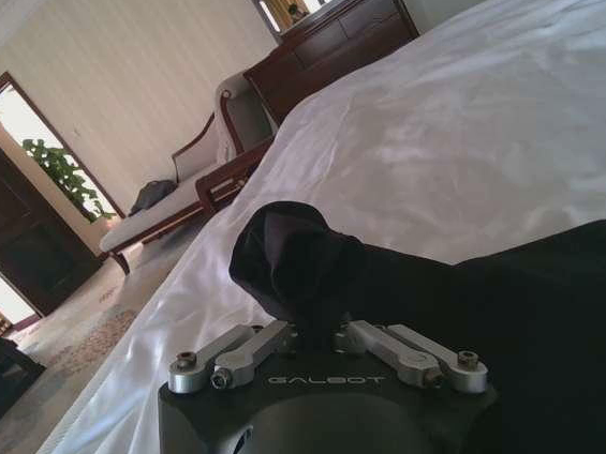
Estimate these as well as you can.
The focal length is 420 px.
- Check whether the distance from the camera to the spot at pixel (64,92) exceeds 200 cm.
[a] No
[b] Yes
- [b]
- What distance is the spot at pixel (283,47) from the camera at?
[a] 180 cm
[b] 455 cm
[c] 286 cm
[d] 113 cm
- [c]
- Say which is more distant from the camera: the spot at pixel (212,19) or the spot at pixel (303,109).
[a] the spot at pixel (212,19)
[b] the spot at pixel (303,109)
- [a]
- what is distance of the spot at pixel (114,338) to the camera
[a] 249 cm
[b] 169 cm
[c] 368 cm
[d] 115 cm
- [a]
